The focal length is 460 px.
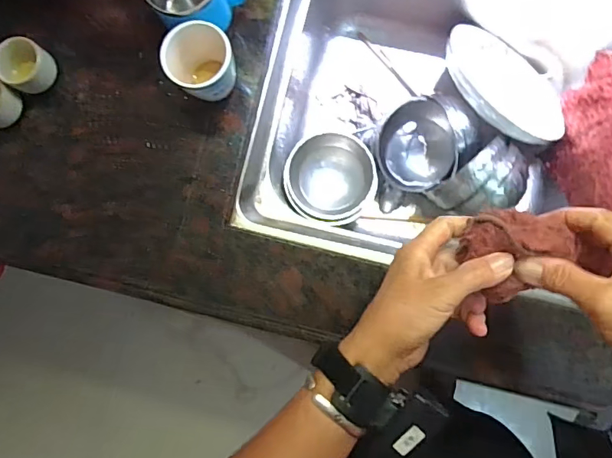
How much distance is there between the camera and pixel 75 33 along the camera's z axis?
542mm

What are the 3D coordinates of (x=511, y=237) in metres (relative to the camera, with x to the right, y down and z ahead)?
(0.153, 0.006, 0.348)

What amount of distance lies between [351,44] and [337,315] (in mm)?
447

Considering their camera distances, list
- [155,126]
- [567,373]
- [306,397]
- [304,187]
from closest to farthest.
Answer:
[306,397]
[567,373]
[155,126]
[304,187]

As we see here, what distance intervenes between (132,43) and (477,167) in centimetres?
45.7

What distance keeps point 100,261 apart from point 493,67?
22.74 inches

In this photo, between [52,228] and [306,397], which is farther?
[52,228]

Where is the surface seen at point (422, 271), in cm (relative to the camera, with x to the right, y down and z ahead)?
(9.3, 3.3, 37.4)

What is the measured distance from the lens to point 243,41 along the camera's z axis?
0.540 metres

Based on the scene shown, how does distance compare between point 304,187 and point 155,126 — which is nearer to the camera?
point 155,126

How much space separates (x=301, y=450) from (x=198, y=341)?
3.438 feet

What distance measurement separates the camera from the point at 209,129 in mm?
529

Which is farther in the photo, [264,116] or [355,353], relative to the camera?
[264,116]

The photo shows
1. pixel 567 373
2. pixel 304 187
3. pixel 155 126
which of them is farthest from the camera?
pixel 304 187

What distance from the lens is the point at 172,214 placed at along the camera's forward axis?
1.729 feet

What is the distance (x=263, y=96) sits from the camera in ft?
1.805

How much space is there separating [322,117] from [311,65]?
8.1 cm

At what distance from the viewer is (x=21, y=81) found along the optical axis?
1.686 feet

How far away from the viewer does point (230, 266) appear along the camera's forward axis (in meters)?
0.518

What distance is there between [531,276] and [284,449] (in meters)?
0.219

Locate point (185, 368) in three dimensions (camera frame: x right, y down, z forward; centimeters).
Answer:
(-34.3, 39.4, 134.0)

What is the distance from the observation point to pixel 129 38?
540 mm

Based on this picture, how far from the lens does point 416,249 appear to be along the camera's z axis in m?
0.385
